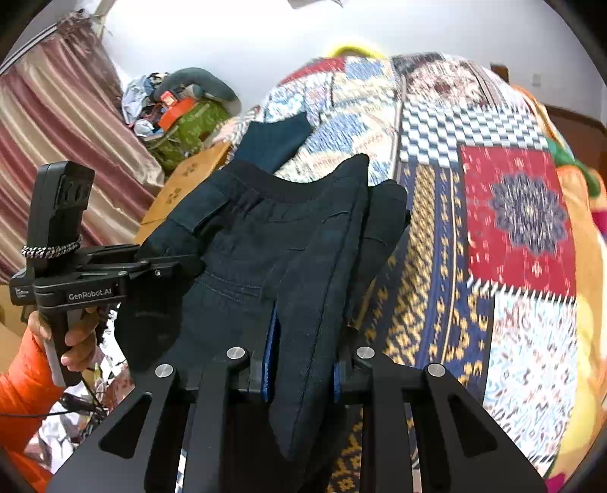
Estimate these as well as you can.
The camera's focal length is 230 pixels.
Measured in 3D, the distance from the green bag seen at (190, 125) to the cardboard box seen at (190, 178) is 0.837 m.
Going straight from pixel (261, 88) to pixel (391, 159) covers 1.521 m.
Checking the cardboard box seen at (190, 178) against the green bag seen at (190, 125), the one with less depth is the cardboard box.
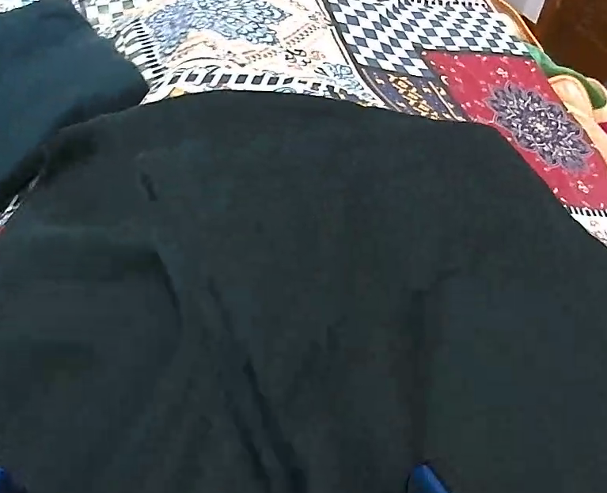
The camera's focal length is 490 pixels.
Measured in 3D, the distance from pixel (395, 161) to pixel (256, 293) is 0.102 m.
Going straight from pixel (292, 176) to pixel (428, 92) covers 0.272 m.
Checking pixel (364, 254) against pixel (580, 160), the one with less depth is pixel (364, 254).
